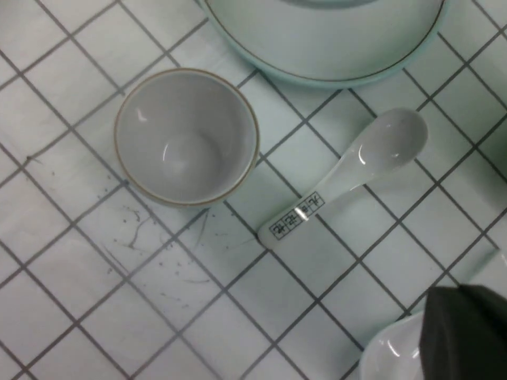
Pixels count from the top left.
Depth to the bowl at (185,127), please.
Approx. 31.3 centimeters
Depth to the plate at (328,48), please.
Approx. 34.1 centimeters
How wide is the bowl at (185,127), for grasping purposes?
Approx. 7.4 centimeters
